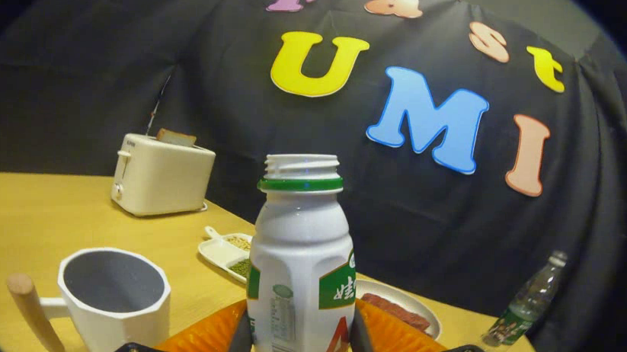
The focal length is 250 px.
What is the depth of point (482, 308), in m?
0.55
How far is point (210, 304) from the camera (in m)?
0.25
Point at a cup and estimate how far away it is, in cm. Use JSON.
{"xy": [114, 287], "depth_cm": 11.9}
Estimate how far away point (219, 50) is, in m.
0.82
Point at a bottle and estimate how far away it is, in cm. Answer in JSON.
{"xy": [301, 289], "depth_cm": 9.6}
